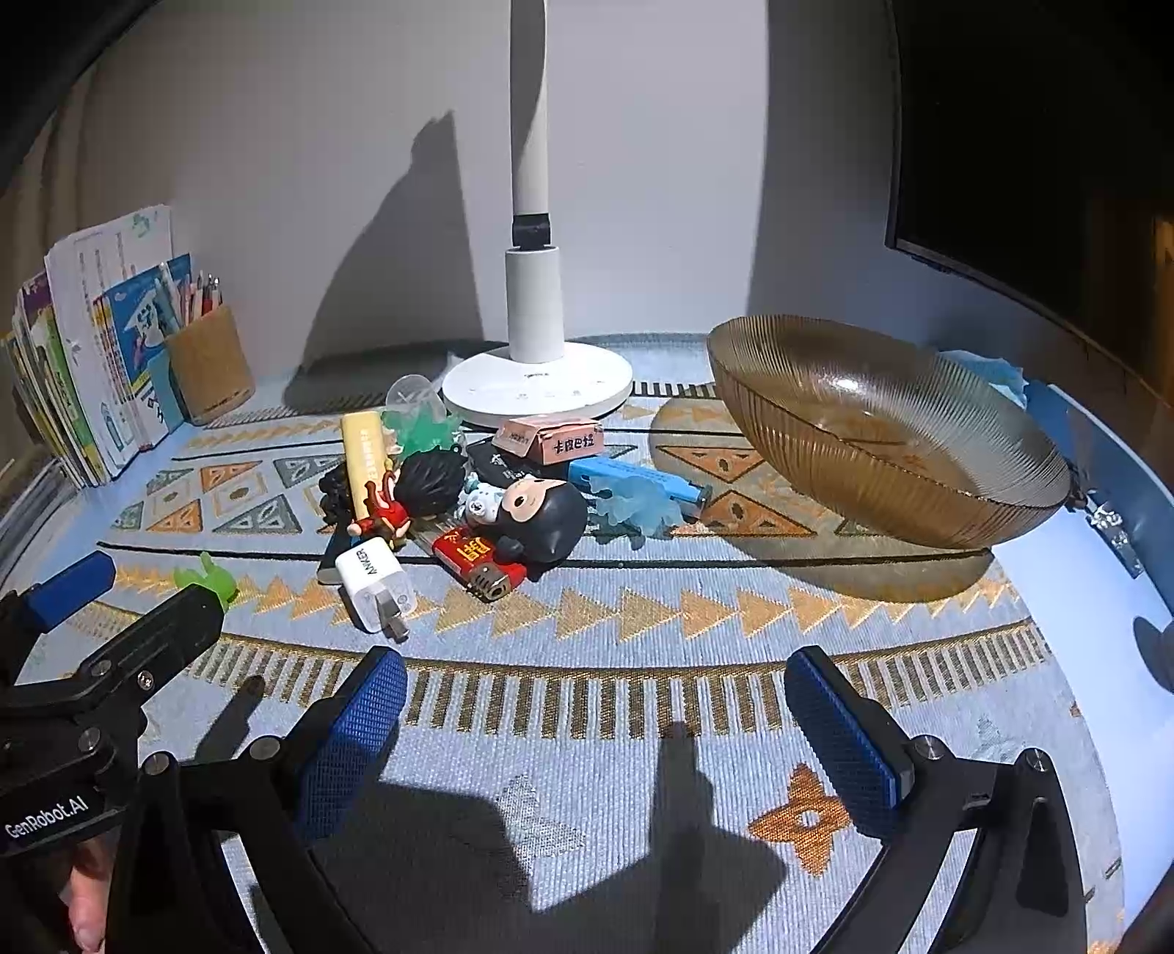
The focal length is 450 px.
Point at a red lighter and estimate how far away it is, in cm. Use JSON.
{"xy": [458, 548], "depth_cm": 20.8}
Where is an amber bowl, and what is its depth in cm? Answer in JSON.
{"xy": [899, 439], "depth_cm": 31.4}
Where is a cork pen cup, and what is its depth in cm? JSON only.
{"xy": [213, 379], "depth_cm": 35.7}
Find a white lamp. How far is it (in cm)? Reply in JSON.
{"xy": [544, 372], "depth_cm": 35.6}
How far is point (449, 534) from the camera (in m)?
0.217
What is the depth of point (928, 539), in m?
0.176
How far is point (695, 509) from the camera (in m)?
0.232
